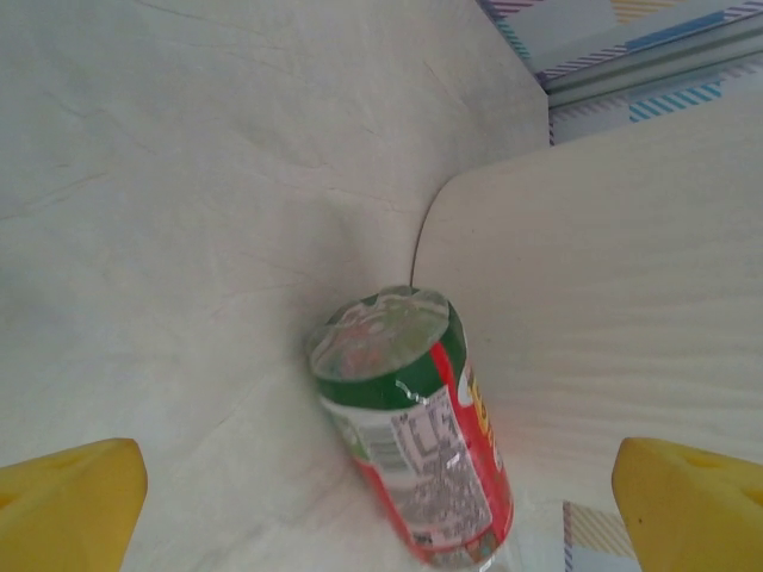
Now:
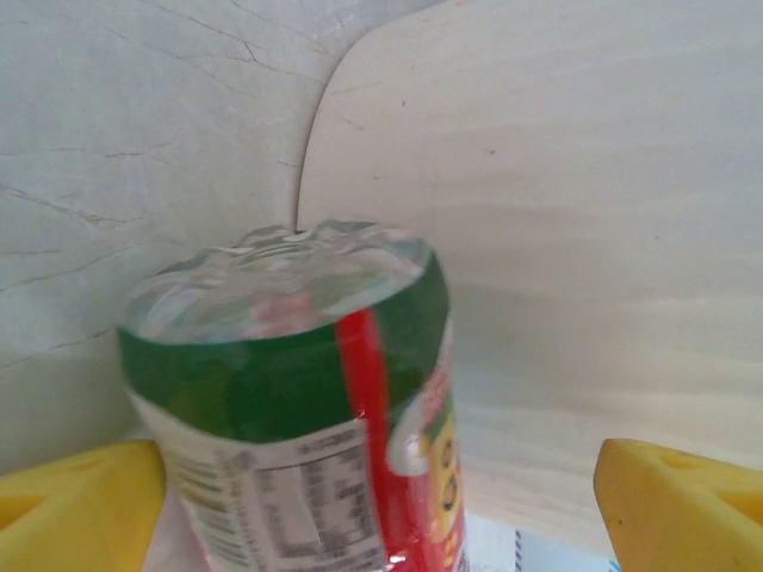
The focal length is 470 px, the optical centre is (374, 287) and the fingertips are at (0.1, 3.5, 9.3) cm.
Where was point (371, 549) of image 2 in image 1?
[459, 442]
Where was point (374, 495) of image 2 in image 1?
[456, 417]
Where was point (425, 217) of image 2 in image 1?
[485, 290]
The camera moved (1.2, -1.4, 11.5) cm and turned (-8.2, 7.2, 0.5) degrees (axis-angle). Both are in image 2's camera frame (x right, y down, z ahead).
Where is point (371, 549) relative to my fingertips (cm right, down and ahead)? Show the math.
Match in image 1: (459, 442)
Lens distortion: small
With the camera's turn undone = (459, 442) rotated by (8.2, -7.2, -0.5) degrees = (398, 368)
Disparity in y = 368 - 549 = -181 px
Pixels from centre = 368 - 287 = 81 px
Depth = (focal length * move down - pixels from centre * move ahead) / disparity = (470 * (-1.4) - 81 * 11.5) / (-181) = (-658 - 931.5) / (-181) = -1589.5 / (-181) = 8.8 cm
Right of the camera = (x - centre x) * depth / focal length = (371 - 374) * 8.8 / 470 = -0.1 cm
Down from the camera = (y - centre y) * depth / focal length = (549 - 287) * 8.8 / 470 = 4.9 cm
Offset = (right, down, depth) - fingertips = (-0.1, 4.9, 8.8) - (0.1, 3.5, 9.3) = (-0.2, 1.4, -0.5) cm
Is that point where the fingertips would close? maybe
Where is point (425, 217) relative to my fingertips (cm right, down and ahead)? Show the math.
Match in image 1: (485, 290)
Lens distortion: small
With the camera's turn undone = (485, 290) rotated by (8.2, -7.2, -0.5) degrees = (425, 222)
Disparity in y = 222 - 217 = 5 px, too small to triangulate
Depth: about 12.4 cm
Right of the camera = (x - centre x) * depth / focal length = (425 - 374) * 12.4 / 470 = 1.3 cm
Down from the camera = (y - centre y) * depth / focal length = (217 - 287) * 12.4 / 470 = -1.8 cm
Offset = (right, down, depth) - fingertips = (1.3, -1.8, 12.4) - (0.1, 3.5, 9.3) = (1.2, -5.3, 3.1) cm
Is that point where the fingertips would close? no
